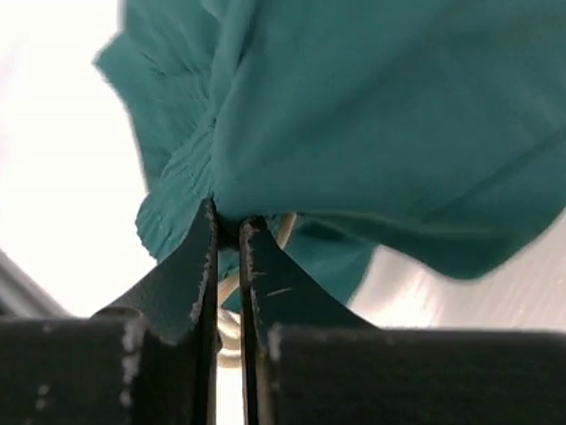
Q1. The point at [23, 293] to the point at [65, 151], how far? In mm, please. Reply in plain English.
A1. roughly 140mm

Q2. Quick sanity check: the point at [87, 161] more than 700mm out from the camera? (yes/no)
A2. No

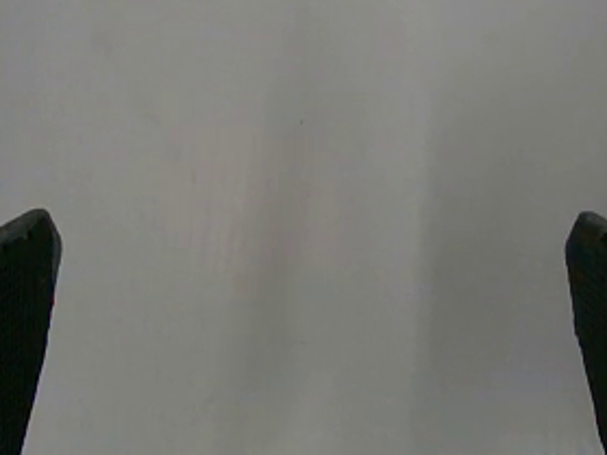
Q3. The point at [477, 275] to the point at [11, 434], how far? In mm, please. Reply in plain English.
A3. roughly 171mm

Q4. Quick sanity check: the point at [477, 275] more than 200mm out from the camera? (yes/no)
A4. Yes

